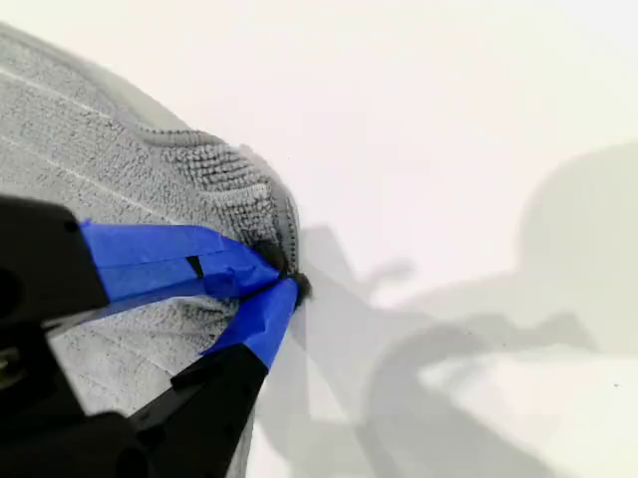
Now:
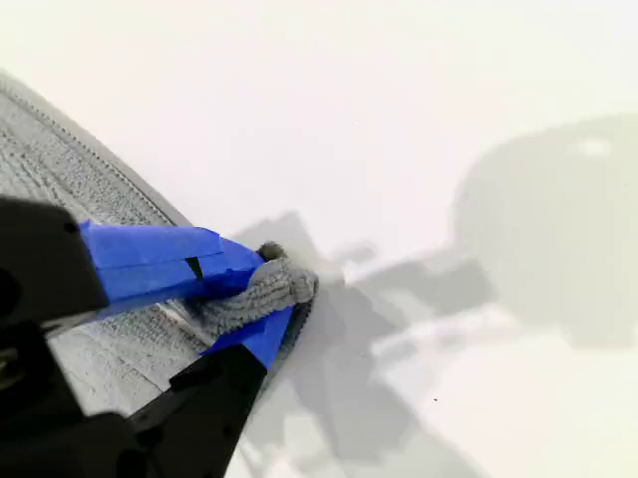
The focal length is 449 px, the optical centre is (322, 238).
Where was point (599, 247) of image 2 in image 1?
out of view
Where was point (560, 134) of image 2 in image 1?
out of view
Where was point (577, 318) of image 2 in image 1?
out of view
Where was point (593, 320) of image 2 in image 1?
out of view
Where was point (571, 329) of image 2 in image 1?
out of view
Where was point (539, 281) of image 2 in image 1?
out of view
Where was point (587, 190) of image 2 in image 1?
out of view
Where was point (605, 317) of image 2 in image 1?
out of view
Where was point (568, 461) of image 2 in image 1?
out of view
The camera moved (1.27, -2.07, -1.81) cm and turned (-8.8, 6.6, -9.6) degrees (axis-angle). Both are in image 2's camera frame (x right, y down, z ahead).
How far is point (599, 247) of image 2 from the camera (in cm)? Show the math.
Same point in image 1: out of view, so can't triangulate
Depth ≈ 11.5 cm
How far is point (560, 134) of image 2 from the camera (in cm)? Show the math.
Same point in image 1: out of view, so can't triangulate
Depth ≈ 10.9 cm
